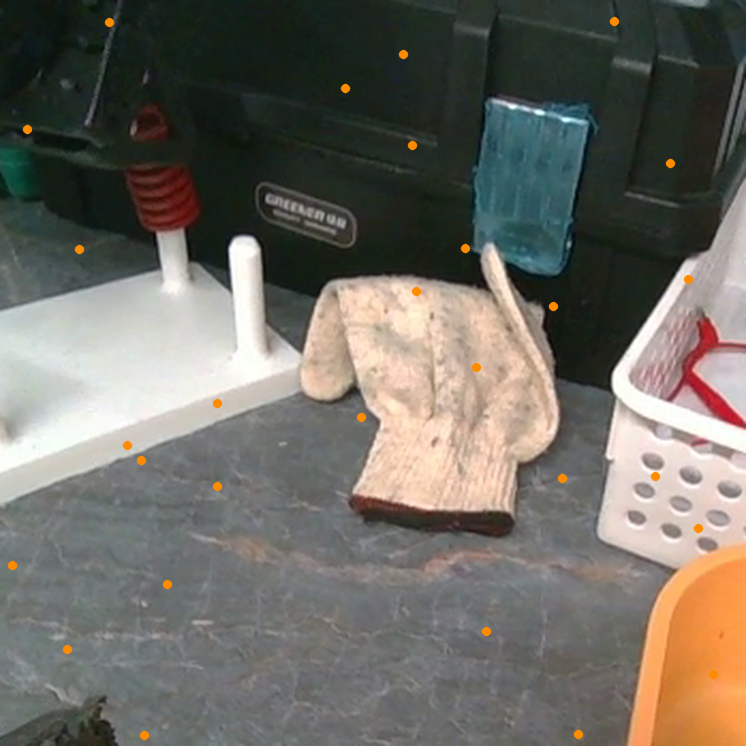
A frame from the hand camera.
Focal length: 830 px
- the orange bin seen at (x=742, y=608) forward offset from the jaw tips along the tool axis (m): 0.150
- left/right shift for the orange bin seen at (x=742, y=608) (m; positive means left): -0.082
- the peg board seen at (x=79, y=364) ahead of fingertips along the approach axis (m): 0.280
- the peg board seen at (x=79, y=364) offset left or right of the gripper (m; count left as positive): 0.188
